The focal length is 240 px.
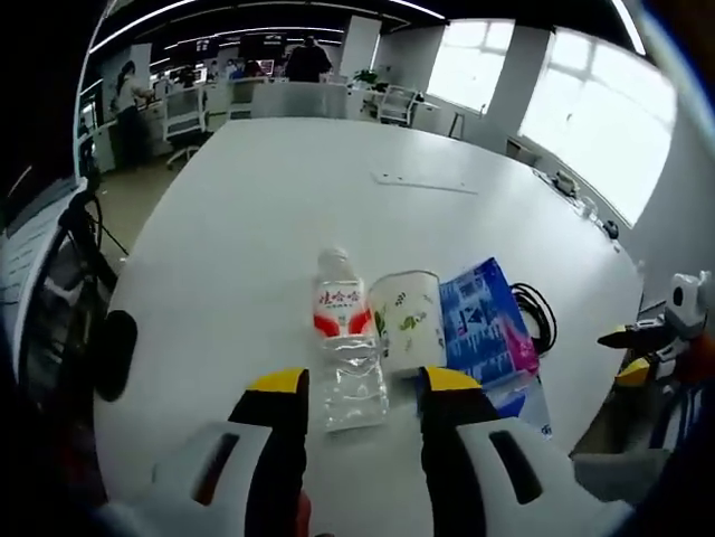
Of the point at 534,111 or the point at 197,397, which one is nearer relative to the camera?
the point at 197,397

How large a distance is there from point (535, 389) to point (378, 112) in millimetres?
3286

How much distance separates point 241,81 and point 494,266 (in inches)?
105.02

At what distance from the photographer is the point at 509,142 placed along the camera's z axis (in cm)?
174.6

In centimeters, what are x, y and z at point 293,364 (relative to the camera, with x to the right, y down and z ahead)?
(-6.3, 8.6, 18.9)

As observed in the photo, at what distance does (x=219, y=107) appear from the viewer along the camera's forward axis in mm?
2568

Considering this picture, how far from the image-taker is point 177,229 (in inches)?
10.53

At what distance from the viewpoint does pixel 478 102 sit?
245.2 centimetres

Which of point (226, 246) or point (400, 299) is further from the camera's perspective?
point (226, 246)

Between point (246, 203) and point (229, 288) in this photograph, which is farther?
point (246, 203)

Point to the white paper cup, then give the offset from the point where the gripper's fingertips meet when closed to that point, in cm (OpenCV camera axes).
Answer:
(406, 319), offset (3.4, -1.0, 5.1)

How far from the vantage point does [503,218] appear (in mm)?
476

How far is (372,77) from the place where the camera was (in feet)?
8.524

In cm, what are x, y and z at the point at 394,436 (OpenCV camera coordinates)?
(2.5, 14.1, 15.8)

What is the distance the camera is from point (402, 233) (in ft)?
1.144

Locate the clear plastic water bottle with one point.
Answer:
[343,348]

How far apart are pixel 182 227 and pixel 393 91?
10.660 feet

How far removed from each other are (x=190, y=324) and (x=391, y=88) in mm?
3364

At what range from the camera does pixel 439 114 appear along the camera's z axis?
2.811 meters
